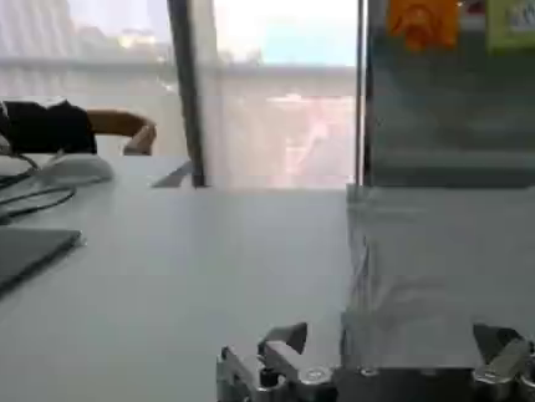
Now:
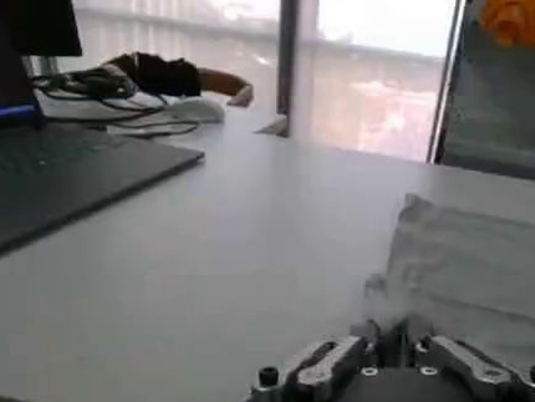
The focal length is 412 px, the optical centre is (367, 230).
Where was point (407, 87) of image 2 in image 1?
[324, 102]
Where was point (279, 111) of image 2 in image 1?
[189, 146]
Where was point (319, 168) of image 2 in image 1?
[232, 222]
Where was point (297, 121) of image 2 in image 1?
[212, 153]
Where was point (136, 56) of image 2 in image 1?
[4, 106]
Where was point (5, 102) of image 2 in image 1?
out of view
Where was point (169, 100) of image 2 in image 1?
[40, 160]
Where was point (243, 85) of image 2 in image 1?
[141, 124]
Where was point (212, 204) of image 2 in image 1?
[89, 308]
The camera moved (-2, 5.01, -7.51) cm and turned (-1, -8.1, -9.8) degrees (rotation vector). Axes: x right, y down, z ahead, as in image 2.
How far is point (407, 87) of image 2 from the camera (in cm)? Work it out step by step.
In image 1: (324, 102)
Lens distortion: small
With the camera's turn undone = (324, 102) rotated by (1, 8.1, 9.8) degrees = (405, 94)
Disparity in y = 94 - 87 = 7 px, too small to triangulate
Estimated depth ≈ 174.3 cm
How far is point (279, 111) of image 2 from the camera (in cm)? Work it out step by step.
In image 1: (189, 146)
Lens distortion: small
With the camera's turn undone = (189, 146) rotated by (1, 8.1, 9.8) degrees = (270, 119)
Disparity in x = 270 - 279 = -9 px, too small to triangulate
Estimated depth ≈ 190.1 cm
